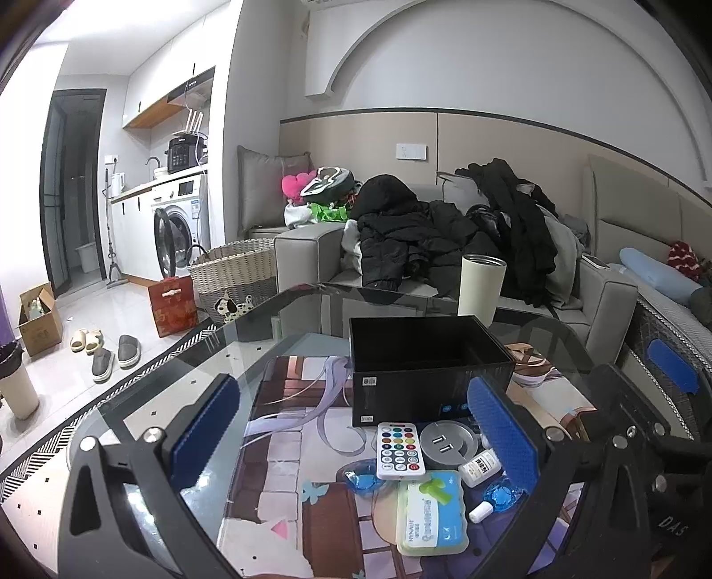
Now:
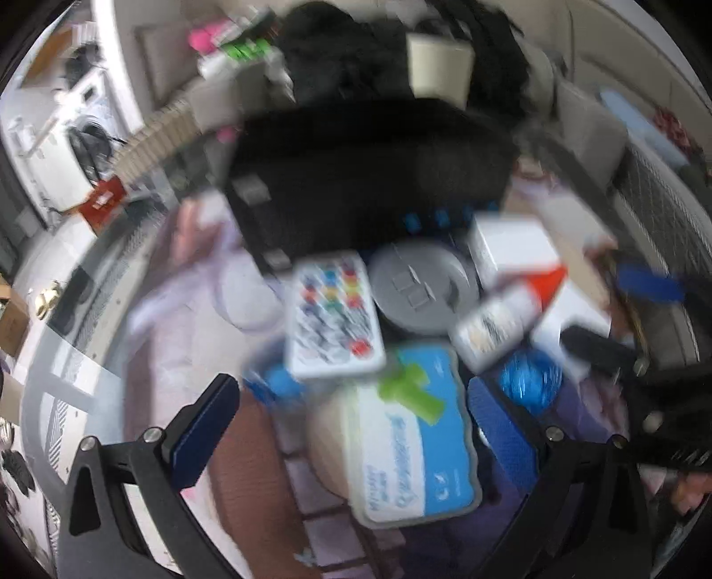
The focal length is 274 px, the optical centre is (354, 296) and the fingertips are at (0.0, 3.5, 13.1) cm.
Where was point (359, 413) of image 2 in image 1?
[408, 497]
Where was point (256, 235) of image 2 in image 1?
[361, 403]
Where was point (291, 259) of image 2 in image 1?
[376, 421]
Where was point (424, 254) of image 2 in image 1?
[451, 428]
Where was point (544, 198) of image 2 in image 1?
[540, 382]
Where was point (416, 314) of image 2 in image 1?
[442, 456]
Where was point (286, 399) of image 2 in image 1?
[364, 490]
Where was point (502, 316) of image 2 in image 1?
[489, 459]
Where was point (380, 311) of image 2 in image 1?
[423, 452]
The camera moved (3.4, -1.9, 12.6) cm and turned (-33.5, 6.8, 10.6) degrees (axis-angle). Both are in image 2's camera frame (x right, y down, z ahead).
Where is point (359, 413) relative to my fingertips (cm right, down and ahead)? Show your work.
Match in image 1: (408, 497)
Lens distortion: too large to triangulate
Estimated depth ~ 10.4 cm
Right of the camera ~ 0.2 cm
Down from the camera ~ 4.7 cm
Offset = (right, down, depth) - fingertips = (0.2, 4.7, 10.4) - (0.0, 3.5, 13.1) = (0.2, 1.2, -2.7) cm
Between the fingers? maybe
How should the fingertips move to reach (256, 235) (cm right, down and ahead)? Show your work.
Match in image 1: (361, 403)
Lens distortion: too large to triangulate
Estimated depth ~ 14.0 cm
Right of the camera ~ -5.3 cm
Down from the camera ~ -3.3 cm
Offset = (right, down, depth) - fingertips = (-5.3, -3.3, 14.0) - (0.0, 3.5, 13.1) = (-5.3, -6.8, 0.9) cm
Between the fingers? no
